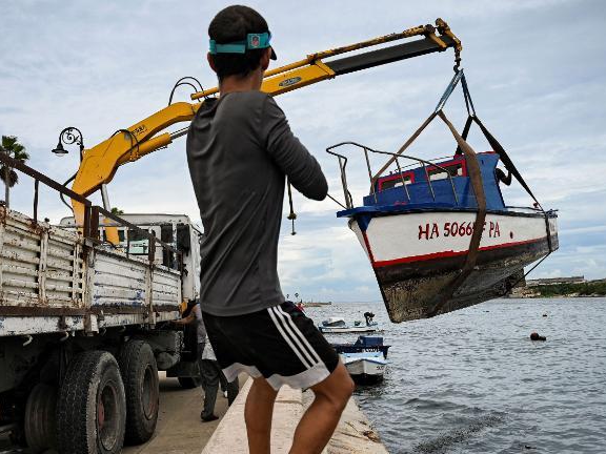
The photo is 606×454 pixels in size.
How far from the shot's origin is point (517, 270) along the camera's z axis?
14.2 metres

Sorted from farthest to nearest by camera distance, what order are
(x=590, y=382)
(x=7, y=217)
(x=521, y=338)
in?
(x=521, y=338) > (x=590, y=382) > (x=7, y=217)

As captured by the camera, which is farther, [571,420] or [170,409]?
[571,420]

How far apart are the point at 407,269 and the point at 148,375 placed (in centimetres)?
523

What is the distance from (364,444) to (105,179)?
786 centimetres

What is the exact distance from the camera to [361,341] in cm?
2146

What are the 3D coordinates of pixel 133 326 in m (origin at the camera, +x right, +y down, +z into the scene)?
(-2.24, 1.31, 7.64)

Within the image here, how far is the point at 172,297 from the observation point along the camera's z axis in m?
9.33

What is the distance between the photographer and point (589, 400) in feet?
61.8

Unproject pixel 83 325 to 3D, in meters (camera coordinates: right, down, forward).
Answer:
(-1.99, 0.89, 5.25)

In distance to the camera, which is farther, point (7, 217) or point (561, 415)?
point (561, 415)

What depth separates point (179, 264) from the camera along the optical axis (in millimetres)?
10554

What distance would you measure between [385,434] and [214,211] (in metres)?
13.0

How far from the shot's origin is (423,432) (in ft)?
46.1

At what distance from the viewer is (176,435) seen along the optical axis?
24.2 ft

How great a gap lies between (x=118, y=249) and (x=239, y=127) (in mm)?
5720

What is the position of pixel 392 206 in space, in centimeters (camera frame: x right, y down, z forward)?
(164, -37, 1059)

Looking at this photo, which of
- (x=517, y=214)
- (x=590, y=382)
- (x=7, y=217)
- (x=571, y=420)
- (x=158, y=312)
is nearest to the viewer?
(x=7, y=217)

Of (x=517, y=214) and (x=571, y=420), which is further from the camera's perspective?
(x=571, y=420)

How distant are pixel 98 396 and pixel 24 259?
1.79 metres

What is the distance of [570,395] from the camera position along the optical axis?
785 inches

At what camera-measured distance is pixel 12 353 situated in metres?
4.90

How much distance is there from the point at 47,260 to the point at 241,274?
3.24 meters
